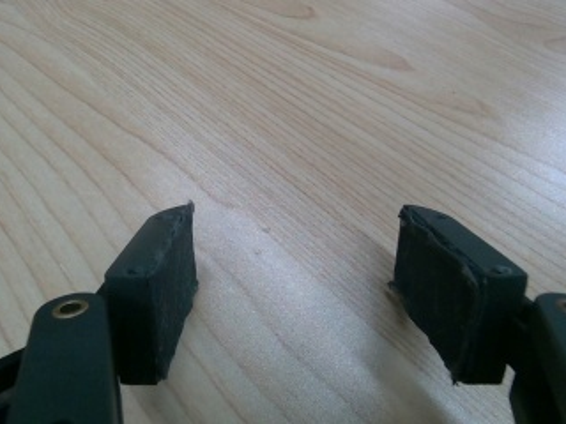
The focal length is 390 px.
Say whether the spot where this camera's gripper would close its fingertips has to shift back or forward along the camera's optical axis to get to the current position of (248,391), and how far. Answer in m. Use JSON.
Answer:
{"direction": "back", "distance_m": 0.019}

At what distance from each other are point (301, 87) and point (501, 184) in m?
0.078

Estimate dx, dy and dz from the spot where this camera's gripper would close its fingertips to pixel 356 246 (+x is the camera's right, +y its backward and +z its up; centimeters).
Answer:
(1.8, -0.2, -0.4)

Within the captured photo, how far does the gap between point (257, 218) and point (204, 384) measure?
49mm

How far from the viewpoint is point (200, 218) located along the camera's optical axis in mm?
118

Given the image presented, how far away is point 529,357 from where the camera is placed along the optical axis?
0.064 m

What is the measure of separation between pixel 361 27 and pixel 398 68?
0.029m

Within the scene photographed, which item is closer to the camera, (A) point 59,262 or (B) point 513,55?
(A) point 59,262

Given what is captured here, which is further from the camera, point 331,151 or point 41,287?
point 331,151

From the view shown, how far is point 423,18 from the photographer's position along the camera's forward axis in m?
0.174

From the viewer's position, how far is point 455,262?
7.2 centimetres

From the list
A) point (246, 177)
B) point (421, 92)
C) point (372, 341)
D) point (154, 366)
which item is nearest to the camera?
point (154, 366)

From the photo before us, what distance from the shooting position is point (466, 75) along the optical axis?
0.509ft

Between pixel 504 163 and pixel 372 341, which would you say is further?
pixel 504 163

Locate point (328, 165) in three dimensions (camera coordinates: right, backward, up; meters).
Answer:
(0.015, -0.130, 0.016)

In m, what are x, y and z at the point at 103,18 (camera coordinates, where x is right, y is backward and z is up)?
(-0.081, -0.168, 0.087)

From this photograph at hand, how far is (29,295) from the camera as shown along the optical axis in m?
0.103

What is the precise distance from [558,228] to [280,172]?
8.7 cm

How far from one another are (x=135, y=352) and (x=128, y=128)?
0.094 metres

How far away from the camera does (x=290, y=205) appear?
12.1 centimetres

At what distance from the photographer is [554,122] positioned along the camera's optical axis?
14.3 centimetres

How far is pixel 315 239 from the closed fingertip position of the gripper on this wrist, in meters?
0.007

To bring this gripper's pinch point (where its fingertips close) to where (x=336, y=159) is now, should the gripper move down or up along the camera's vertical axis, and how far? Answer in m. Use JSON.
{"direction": "up", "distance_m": 0.024}

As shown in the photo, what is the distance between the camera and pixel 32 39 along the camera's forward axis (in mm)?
159

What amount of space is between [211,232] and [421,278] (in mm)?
61

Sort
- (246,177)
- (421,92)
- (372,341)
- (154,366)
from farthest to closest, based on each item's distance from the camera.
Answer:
(421,92)
(246,177)
(372,341)
(154,366)

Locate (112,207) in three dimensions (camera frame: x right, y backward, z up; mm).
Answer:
(-54, -118, 1)
